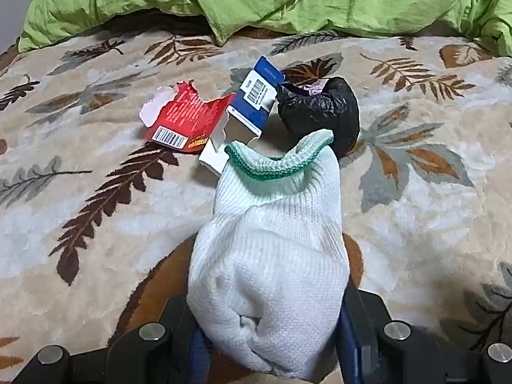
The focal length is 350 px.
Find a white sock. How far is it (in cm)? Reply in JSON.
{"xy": [271, 279], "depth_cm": 8.0}
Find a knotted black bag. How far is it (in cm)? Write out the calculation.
Location: (322, 112)
Opposite edges: (282, 121), (359, 116)
Apparent size = √((359 - 282)² + (121 - 116)²) = 77 px
True size ≈ 6.4 cm
Depth = focal length × true size / apparent size = 350 × 6.4 / 77 = 29.1 cm
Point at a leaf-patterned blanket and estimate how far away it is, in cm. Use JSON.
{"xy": [418, 250], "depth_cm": 21.5}
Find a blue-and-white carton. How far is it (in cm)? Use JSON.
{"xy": [248, 109], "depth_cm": 28.1}
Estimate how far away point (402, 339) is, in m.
0.074
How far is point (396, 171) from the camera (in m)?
0.286
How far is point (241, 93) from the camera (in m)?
0.287
